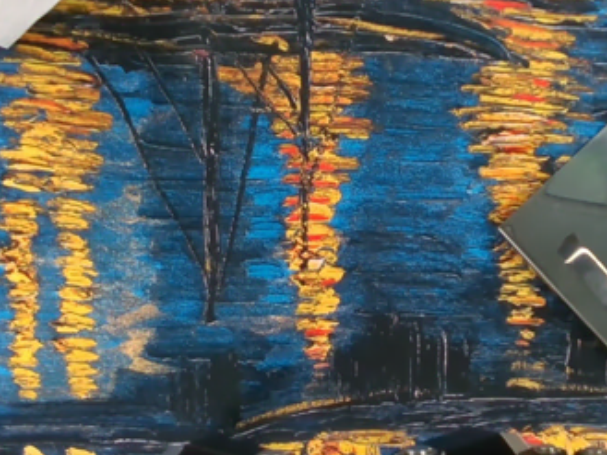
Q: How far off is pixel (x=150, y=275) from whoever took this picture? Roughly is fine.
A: 0.45 metres
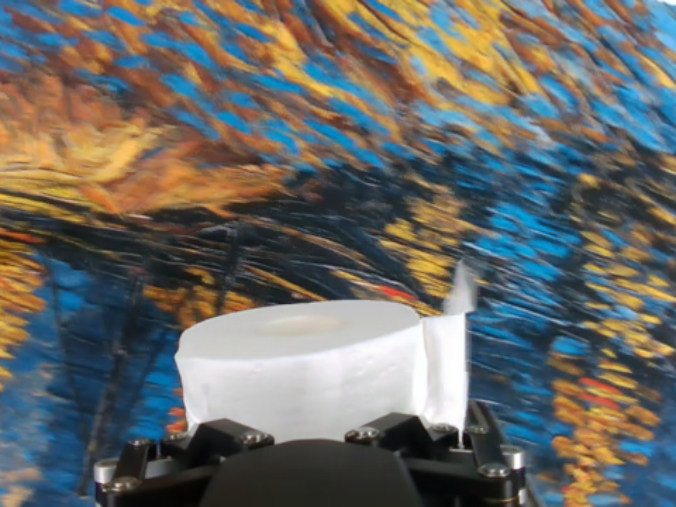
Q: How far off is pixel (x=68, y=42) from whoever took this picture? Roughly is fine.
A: 0.39 metres
